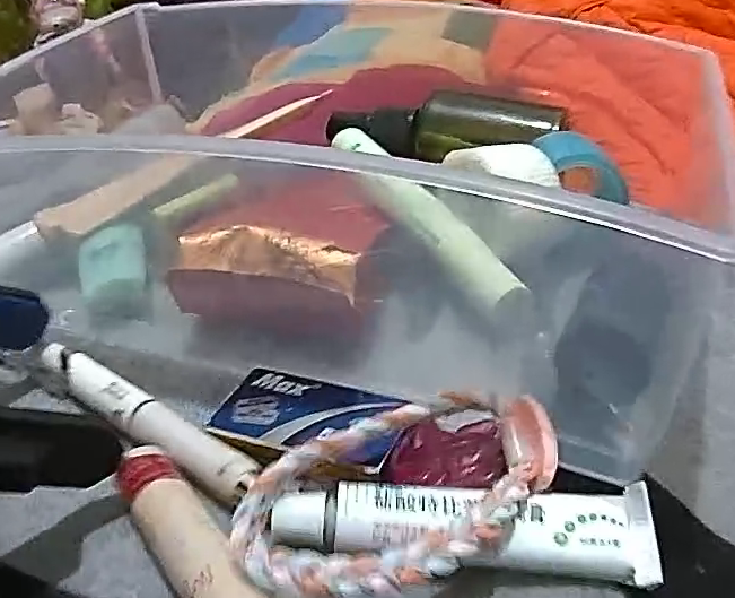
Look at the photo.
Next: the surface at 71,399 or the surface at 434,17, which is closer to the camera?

the surface at 71,399

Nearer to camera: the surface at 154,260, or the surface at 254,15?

the surface at 154,260

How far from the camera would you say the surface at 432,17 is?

262mm

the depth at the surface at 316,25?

282mm

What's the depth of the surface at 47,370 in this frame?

192mm

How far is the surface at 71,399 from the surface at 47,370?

13mm

